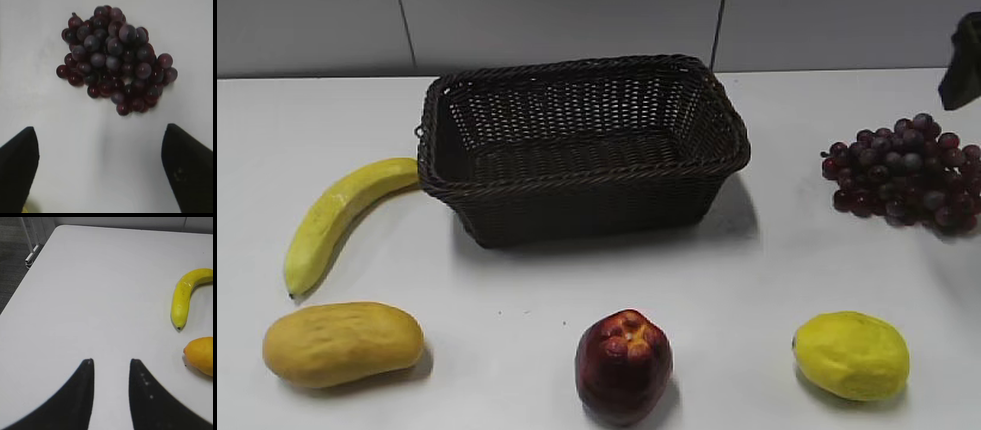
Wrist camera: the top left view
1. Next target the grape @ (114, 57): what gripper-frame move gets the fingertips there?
right by 16 millimeters, up by 15 millimeters, forward by 136 millimeters
